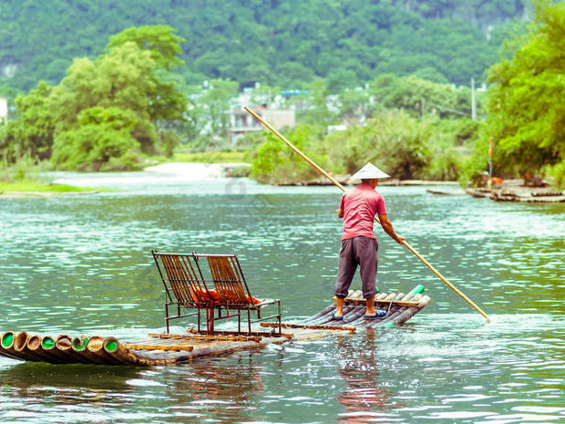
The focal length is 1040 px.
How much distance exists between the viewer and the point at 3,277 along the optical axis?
2189cm

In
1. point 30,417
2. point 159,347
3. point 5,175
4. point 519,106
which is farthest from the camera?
point 5,175

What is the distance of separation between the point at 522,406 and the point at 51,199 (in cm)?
5607

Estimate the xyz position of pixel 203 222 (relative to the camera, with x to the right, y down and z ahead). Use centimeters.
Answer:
(-302, 38, 3962)

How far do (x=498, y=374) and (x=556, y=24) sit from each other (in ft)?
143

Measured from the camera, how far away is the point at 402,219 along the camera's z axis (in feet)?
131

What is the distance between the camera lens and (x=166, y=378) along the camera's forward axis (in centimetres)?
1115

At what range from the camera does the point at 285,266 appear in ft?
77.4

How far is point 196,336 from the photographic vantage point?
13.2 metres

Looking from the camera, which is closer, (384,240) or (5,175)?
(384,240)

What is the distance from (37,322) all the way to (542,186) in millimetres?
50061

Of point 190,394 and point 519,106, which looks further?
point 519,106

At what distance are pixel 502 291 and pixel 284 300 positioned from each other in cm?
400

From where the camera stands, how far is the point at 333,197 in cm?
6101

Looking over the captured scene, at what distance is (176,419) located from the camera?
9418mm

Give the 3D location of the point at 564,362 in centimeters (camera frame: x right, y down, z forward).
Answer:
(325, 173, 1196)

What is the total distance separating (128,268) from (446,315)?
31.8 feet

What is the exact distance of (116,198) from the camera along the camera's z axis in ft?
206

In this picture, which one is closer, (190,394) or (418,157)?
(190,394)

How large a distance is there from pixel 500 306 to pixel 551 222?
2004 cm

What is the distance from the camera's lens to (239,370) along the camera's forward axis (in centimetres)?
1160

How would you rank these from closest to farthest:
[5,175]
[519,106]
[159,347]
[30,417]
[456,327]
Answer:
[30,417] → [159,347] → [456,327] → [519,106] → [5,175]

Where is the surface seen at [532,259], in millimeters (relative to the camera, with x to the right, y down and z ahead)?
(5870, 1112, 24377)
